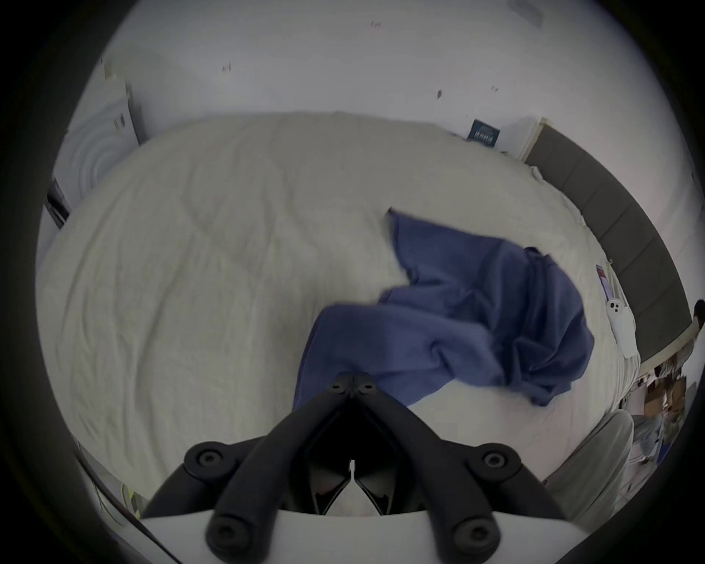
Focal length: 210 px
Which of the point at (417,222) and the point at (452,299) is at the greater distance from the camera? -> The point at (417,222)
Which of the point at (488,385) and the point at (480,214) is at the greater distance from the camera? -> The point at (480,214)
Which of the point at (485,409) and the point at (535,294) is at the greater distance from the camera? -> The point at (535,294)
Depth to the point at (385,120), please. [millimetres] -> 641 millimetres
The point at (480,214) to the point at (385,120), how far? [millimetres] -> 597 millimetres
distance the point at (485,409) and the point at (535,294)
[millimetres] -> 147 millimetres
